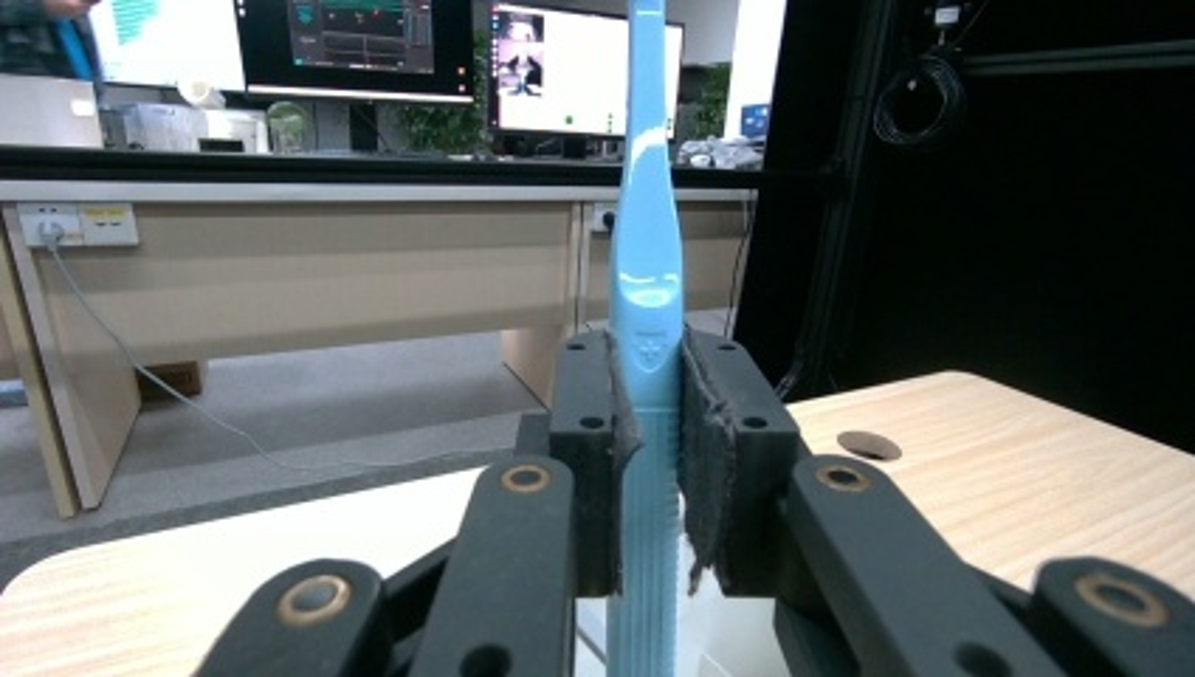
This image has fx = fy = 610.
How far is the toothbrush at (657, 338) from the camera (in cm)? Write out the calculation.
Actual size ~ 1.0 cm
Opposite edges: (617, 338), (682, 339)
Size in pixels = sqrt((682 - 617)**2 + (339 - 338)**2) = 65 px
Depth = focal length * actual size / size in pixels = 610 * 1.0 / 65 = 9.4 cm
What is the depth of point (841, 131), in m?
1.338
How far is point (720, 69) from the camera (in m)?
2.692
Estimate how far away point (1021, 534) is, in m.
0.384
